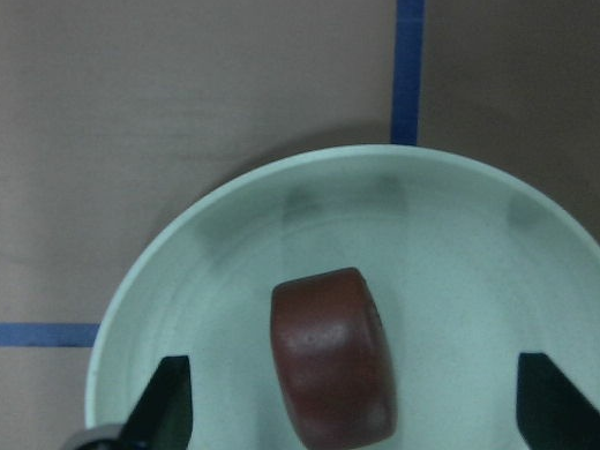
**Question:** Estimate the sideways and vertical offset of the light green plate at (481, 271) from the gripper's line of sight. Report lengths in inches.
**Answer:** right by 2.1 in, up by 0.7 in

